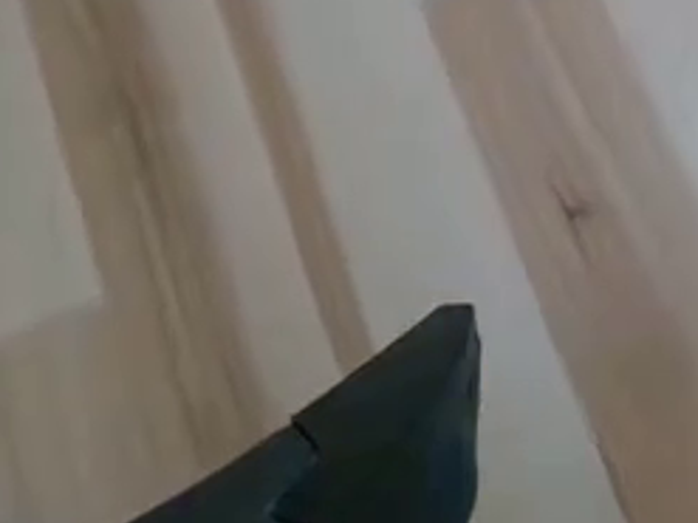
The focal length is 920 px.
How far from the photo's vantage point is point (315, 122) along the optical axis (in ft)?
0.68

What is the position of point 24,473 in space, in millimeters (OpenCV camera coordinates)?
(-66, 44, 213)

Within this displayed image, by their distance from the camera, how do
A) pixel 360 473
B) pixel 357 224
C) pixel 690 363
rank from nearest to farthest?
pixel 360 473 → pixel 690 363 → pixel 357 224

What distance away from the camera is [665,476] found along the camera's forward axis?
0.575 ft

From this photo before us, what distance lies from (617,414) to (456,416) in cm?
10.0

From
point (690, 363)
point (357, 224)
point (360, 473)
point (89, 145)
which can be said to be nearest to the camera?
point (360, 473)

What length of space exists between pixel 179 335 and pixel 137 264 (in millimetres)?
19

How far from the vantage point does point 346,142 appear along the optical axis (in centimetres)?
20.4

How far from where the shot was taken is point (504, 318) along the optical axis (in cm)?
18.9

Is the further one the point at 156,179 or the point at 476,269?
the point at 156,179

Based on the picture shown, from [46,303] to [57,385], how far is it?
0.02 metres

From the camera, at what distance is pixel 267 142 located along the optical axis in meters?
0.21

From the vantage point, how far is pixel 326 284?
0.20 m

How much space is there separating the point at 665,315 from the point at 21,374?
13.8 centimetres

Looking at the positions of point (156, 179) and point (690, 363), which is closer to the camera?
point (690, 363)

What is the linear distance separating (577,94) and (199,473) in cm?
11.1

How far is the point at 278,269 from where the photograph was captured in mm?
204

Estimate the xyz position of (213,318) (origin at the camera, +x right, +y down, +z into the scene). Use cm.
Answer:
(-2.7, 1.2, 20.7)

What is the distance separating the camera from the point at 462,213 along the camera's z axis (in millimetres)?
194

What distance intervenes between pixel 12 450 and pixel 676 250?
14.6 centimetres

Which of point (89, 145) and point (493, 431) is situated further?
point (89, 145)

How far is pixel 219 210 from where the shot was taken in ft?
0.69

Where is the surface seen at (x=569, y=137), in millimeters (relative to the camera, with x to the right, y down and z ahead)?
(47, -26, 190)
